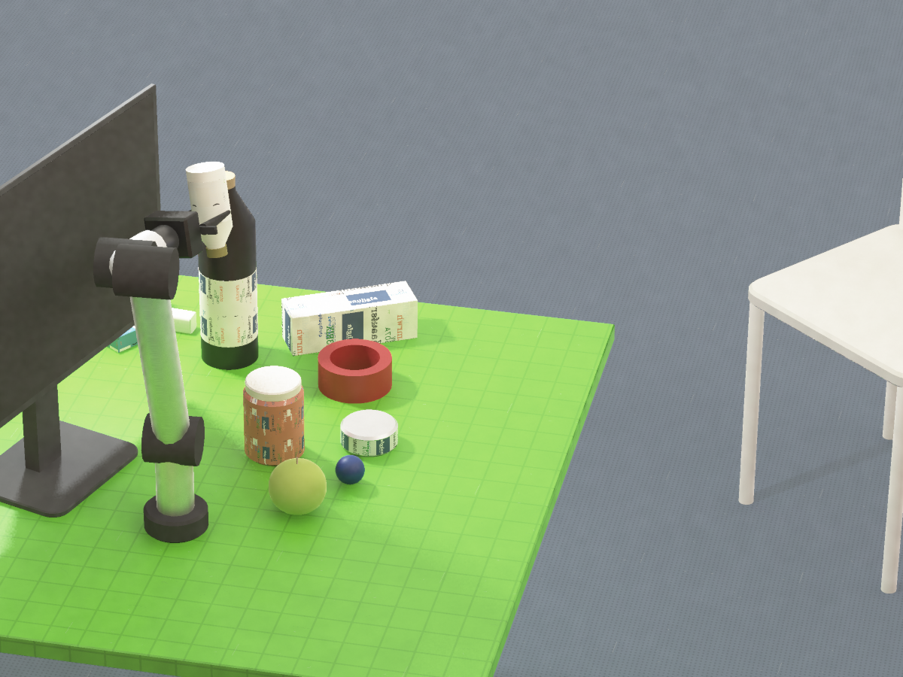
Would a 0.084 m slot accommodate the roll of tape at (354, 371) widthwise?
A. Yes B. No
B.

The bottle at (211, 202) and the roll of tape at (354, 371): distance?
A. 0.40 m B. 0.88 m
A.

Where along the depth axis is the ball at (350, 469), counting from the camera?
A. 5.10 m B. 10.30 m
A.

